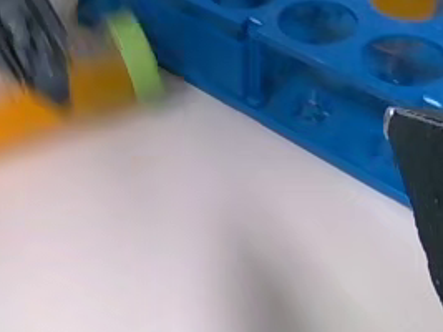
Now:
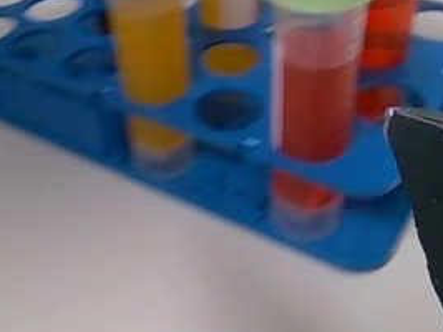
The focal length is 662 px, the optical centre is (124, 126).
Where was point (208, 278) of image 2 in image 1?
[352, 252]
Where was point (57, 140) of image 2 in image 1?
[190, 73]
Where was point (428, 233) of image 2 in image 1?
on the gripper
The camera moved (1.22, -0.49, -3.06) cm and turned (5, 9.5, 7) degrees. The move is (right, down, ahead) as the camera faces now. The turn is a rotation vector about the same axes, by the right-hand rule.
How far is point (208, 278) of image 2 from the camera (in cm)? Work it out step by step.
Match in image 1: (352, 252)
Lens distortion: small
Corrected for the turn = (352, 252) rotated by (-5, -9.5, -7) degrees = (255, 284)
Shift in x = 255 - 208 = 47 px
Pixels from centre = 255 - 124 = 131 px
Depth = (focal length * move right - pixels from centre * move ahead) / shift = (662 * 1.22 - 131 * (-3.06)) / 47 = (807.64 - (-400.86)) / 47 = 1208.5 / 47 = 25.7 cm
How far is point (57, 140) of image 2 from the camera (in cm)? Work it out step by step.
Match in image 1: (190, 73)
Lens distortion: small
Corrected for the turn = (190, 73) rotated by (-5, -9.5, -7) degrees = (77, 130)
Shift in x = 77 - 57 = 20 px
Pixels from centre = 77 - 124 = -47 px
Depth = (focal length * move right - pixels from centre * move ahead) / shift = (662 * 1.22 - (-47) * (-3.06)) / 20 = (807.64 - 143.82) / 20 = 663.82 / 20 = 33.2 cm
